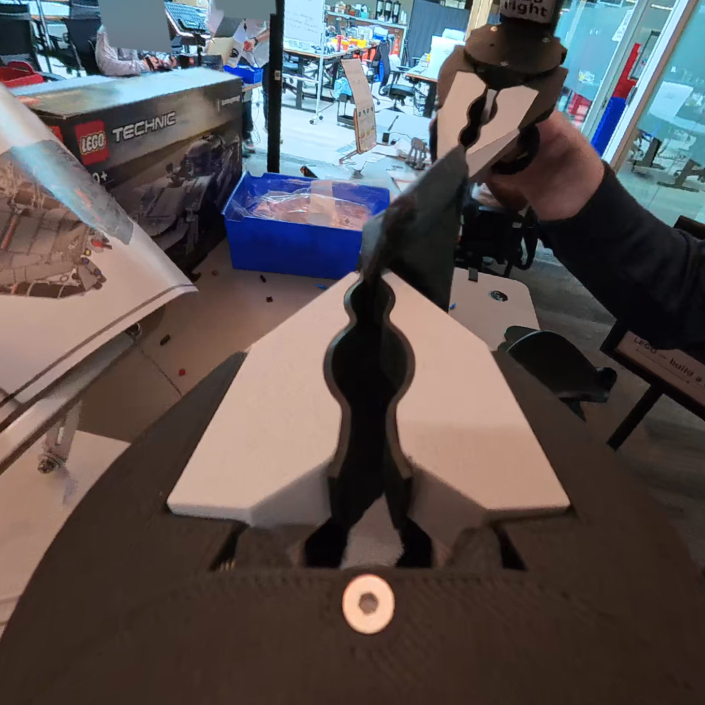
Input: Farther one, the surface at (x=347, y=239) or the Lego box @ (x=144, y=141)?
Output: The surface at (x=347, y=239)
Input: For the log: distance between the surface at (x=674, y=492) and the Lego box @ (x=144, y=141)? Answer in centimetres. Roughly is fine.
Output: 218 cm
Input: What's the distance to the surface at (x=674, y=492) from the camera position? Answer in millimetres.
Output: 1731 mm
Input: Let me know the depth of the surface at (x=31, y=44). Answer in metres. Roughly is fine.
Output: 3.46 m
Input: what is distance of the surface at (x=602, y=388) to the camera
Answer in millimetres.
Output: 464 mm
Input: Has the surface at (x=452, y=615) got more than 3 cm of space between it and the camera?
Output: Yep
